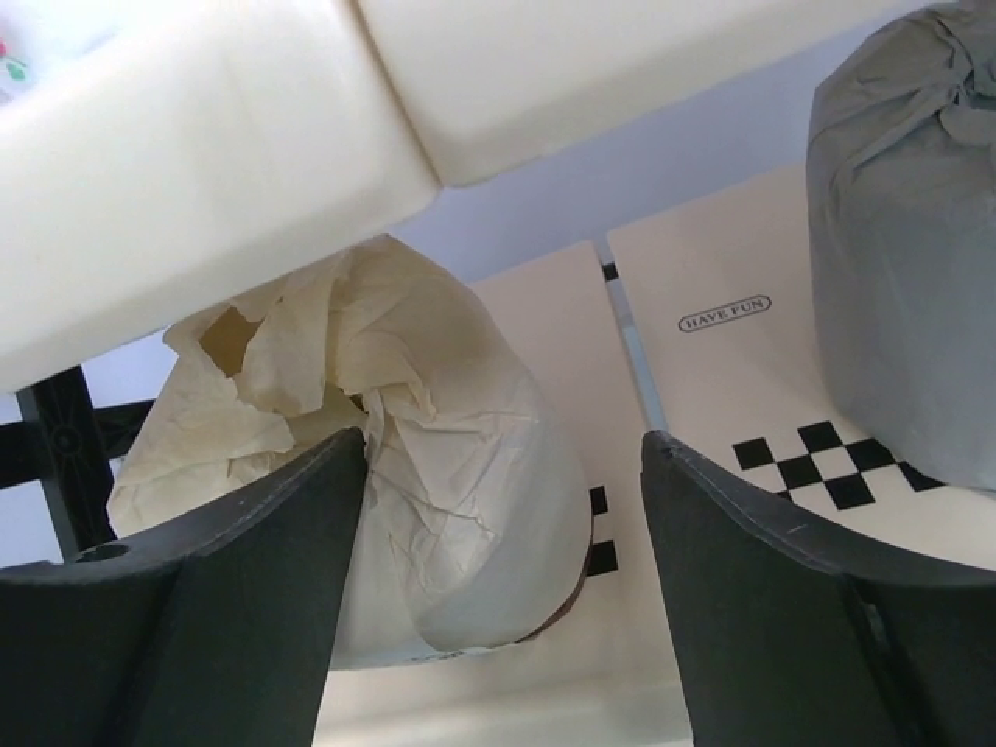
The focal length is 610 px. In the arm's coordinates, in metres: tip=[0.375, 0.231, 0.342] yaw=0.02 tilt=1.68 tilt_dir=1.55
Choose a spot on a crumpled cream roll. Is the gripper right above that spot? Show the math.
Crumpled cream roll: at (450, 483)
Where the gripper would land: (499, 441)
Offset right in the image ~ -0.010 m
Offset up in the image ~ -0.012 m
Image right, in the arm's axes = (cos(yaw), sin(yaw)) = (cos(0.02), sin(0.02)) = (1.000, 0.020)
Image up, in the arm's axes = (-sin(yaw), cos(yaw)) = (-0.020, 1.000)
Move = offset right * image right + offset up * image up = -0.010 * (1.000, 0.020) + (-0.012) * (-0.020, 1.000) = (-0.010, -0.012) m
Goal = tip + move = (0.375, 0.231) + (-0.010, -0.012) = (0.365, 0.219) m
Length of the move = sqrt((-0.010)**2 + (-0.012)**2) = 0.016 m
Lined up (within 0.02 m)? 0.016 < 0.02, so yes
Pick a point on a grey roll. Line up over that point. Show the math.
Grey roll: at (903, 282)
Where the gripper would land: (499, 441)
Offset right in the image ~ 0.105 m
Offset up in the image ~ 0.030 m
Image right, in the arm's axes = (cos(yaw), sin(yaw)) = (cos(0.02), sin(0.02)) = (1.000, 0.020)
Image up, in the arm's axes = (-sin(yaw), cos(yaw)) = (-0.020, 1.000)
Move = offset right * image right + offset up * image up = 0.105 * (1.000, 0.020) + 0.030 * (-0.020, 1.000) = (0.104, 0.032) m
Goal = tip + move = (0.375, 0.231) + (0.104, 0.032) = (0.479, 0.263) m
Length of the move = sqrt(0.104**2 + 0.032**2) = 0.109 m
Lined up already (within 0.02 m)? 0.109 >= 0.02, so no
